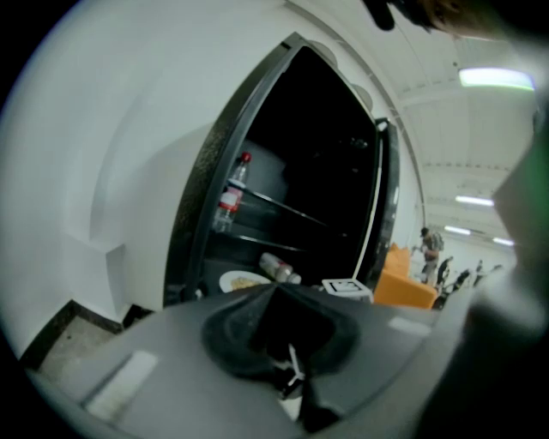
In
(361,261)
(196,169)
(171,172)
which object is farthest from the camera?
(171,172)

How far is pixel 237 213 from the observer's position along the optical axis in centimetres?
41.9

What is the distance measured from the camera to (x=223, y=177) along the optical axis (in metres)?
0.118

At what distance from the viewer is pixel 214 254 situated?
0.399m

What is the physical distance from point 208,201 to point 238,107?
10.6 centimetres

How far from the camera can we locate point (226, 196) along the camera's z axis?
1.157 feet

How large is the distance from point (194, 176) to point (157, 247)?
446 mm

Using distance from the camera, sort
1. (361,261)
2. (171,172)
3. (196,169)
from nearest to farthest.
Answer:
(196,169) → (361,261) → (171,172)

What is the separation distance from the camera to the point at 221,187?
119 mm

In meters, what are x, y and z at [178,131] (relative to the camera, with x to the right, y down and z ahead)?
(-0.345, -0.316, 0.342)

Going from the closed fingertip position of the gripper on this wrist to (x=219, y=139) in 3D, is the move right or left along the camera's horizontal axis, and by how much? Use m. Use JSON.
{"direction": "left", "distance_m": 0.063}

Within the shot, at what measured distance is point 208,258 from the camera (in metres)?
0.391

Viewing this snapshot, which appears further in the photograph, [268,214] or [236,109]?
[268,214]

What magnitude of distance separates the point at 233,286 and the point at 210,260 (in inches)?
6.64

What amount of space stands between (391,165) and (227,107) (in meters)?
0.389

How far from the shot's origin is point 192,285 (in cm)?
11.3

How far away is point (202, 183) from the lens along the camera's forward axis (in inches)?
4.24

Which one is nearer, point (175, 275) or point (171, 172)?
point (175, 275)

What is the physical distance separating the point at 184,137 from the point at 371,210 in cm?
63.2

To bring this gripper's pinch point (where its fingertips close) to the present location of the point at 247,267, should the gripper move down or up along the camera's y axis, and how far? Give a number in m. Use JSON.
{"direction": "down", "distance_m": 0.124}

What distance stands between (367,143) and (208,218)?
454 mm

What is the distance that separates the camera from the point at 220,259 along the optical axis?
1.354 feet

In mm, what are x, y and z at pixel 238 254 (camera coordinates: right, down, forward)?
(-134, 123, 442)

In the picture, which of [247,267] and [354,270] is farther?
[247,267]

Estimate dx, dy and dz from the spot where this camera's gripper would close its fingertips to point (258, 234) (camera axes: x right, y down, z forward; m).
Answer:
(-0.071, 0.000, 0.361)

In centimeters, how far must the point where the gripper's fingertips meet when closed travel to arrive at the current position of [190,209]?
10.7

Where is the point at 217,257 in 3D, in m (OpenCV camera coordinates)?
(-0.197, 0.128, 0.406)
